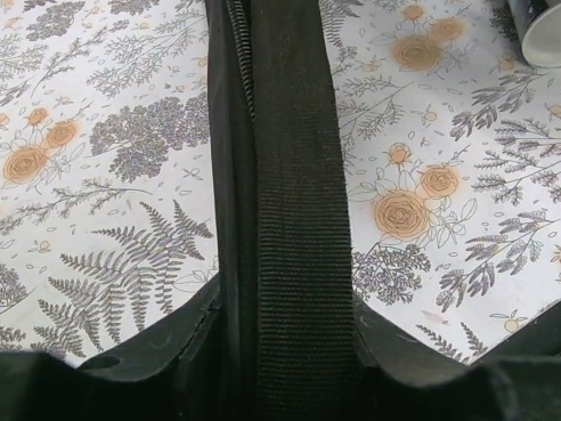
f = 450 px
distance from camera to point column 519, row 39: 37.0cm.
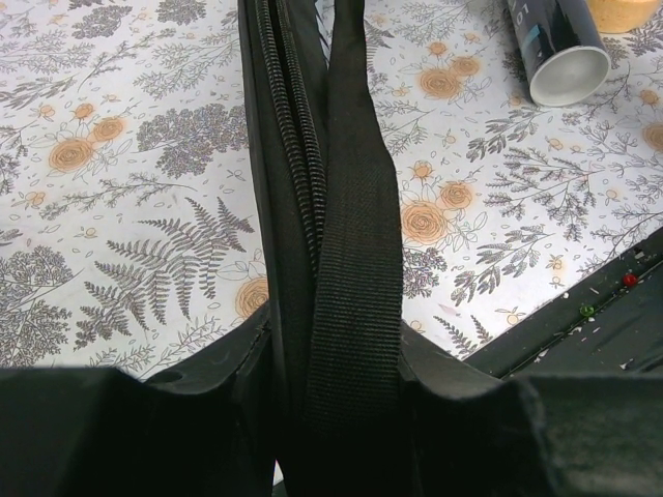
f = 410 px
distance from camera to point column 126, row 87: 41.2cm.
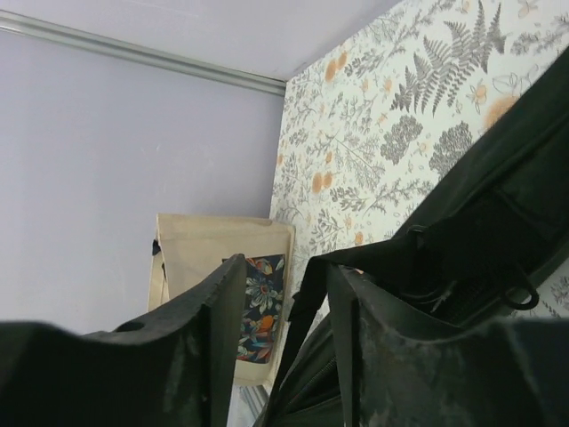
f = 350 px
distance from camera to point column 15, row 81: 68.7cm.
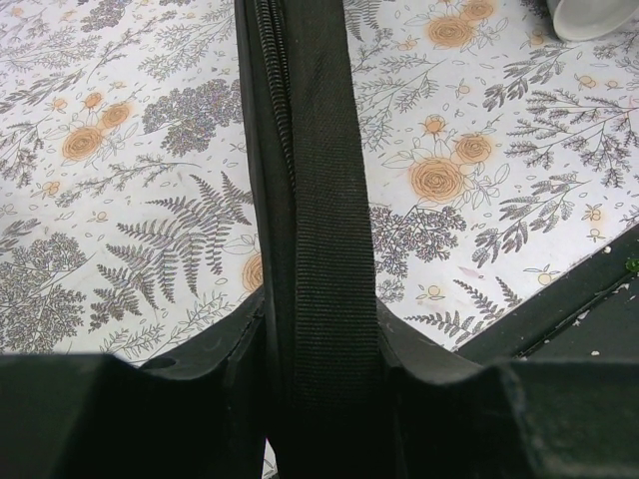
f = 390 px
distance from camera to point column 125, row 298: 28.9cm.
